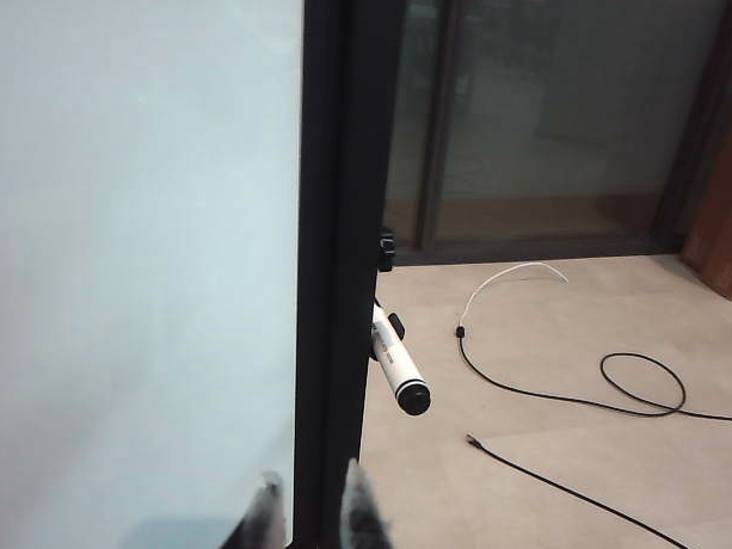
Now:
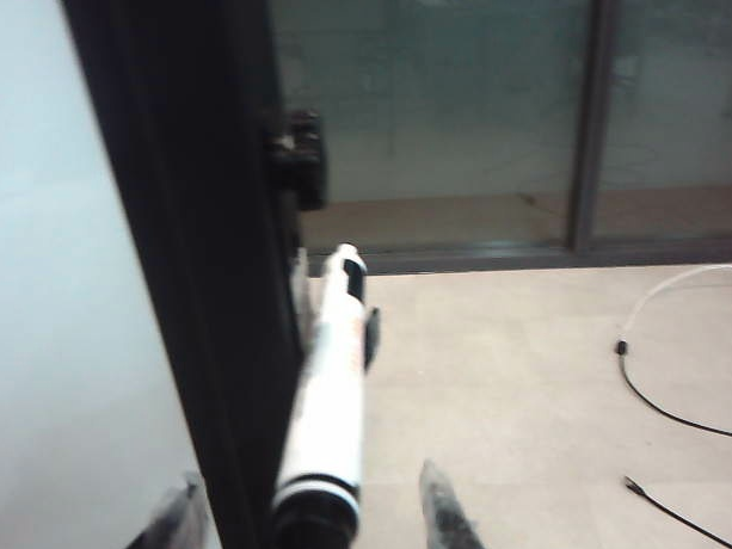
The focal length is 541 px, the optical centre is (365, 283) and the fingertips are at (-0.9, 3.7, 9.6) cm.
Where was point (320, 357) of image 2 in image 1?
[386, 338]
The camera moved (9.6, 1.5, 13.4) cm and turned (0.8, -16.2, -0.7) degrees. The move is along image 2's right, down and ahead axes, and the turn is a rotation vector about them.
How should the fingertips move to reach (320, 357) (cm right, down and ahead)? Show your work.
Match in image 1: (386, 338)
Lens distortion: small
Without the rotation = (386, 338) rotated by (-0.8, 16.2, 0.7) degrees = (545, 350)
Shift in x = 545 - 320 = 225 px
Pixels from centre = 545 - 365 = 180 px
Depth = (focal length * move right - pixels from centre * move ahead) / shift = (541 * 9.6 - 180 * 13.4) / 225 = (5193.6 - 2412) / 225 = 2781.6 / 225 = 12.4 cm
Right of the camera = (x - centre x) * depth / focal length = (320 - 365) * 12.4 / 541 = -1.0 cm
Down from the camera = (y - centre y) * depth / focal length = (357 - 283) * 12.4 / 541 = 1.7 cm
From the fingertips = (right, down, depth) - fingertips = (-1.0, 1.7, 12.4) - (-0.9, 3.7, 9.6) = (-0.1, -2.0, 2.8) cm
Between the fingers? no
